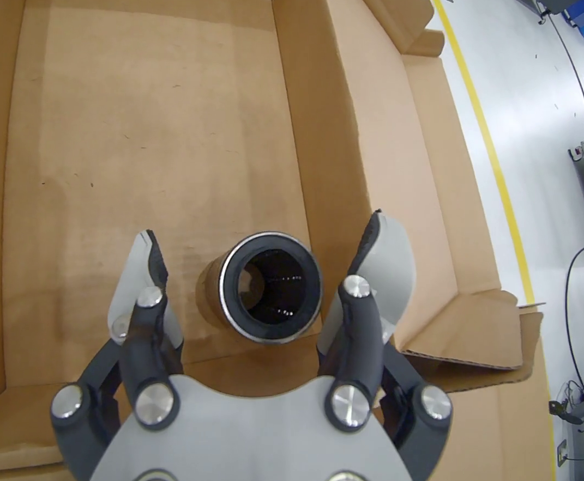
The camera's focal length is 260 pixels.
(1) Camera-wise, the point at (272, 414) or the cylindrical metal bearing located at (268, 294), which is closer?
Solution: point at (272, 414)
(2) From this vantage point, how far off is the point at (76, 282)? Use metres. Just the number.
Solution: 0.145
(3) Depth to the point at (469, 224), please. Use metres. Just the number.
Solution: 0.326
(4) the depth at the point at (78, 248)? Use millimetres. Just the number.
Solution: 148
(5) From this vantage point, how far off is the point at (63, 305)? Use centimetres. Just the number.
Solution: 14.1
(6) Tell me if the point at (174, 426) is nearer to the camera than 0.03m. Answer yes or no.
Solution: no
